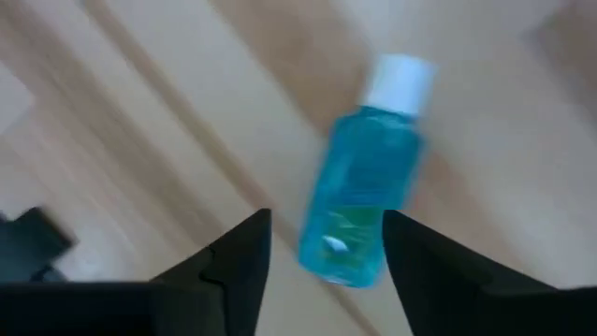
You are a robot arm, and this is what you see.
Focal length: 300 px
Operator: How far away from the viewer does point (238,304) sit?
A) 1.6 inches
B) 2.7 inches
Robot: B)
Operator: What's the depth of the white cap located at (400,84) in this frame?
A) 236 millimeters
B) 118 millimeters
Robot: B)
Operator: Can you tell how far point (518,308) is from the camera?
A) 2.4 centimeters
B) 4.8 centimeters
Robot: B)
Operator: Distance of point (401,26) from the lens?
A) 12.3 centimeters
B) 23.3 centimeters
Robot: A)
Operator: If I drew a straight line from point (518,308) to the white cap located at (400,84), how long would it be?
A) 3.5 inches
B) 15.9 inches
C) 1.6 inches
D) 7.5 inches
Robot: A)
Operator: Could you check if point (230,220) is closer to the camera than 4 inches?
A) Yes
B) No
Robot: B)
